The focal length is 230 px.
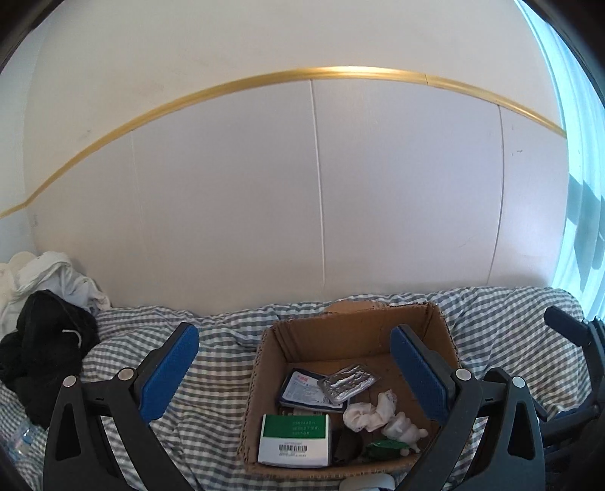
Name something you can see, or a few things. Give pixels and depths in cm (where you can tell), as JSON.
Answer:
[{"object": "blue-and-white sachet", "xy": [301, 389], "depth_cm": 32.5}, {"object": "white panelled wall", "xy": [321, 208], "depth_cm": 36.7}, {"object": "black garment", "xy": [42, 351]}, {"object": "crumpled white lace cloth", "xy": [371, 410]}, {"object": "silver blister pack", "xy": [348, 382], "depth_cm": 32.5}, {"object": "open cardboard box", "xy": [356, 332], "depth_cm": 32.9}]

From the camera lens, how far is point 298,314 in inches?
15.49

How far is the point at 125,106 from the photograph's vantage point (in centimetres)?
29.7

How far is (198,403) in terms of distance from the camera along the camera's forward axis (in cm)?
33.3

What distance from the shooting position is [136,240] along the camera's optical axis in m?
0.425

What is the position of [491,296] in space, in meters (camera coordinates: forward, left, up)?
(0.339, -0.394, -0.078)

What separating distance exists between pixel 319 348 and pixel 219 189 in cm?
31.1

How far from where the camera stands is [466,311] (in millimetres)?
340

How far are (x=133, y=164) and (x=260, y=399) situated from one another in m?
0.470

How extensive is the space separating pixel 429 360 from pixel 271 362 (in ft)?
0.905

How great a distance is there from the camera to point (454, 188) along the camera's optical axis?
1.063ft

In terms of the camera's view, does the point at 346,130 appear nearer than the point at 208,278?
Yes

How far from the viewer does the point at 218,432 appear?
0.974 feet

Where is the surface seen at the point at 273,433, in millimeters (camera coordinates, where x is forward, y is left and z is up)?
(223, 27, -214)

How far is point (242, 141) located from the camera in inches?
12.92

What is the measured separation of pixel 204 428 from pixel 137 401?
354 millimetres

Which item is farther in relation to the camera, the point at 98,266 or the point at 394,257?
the point at 98,266
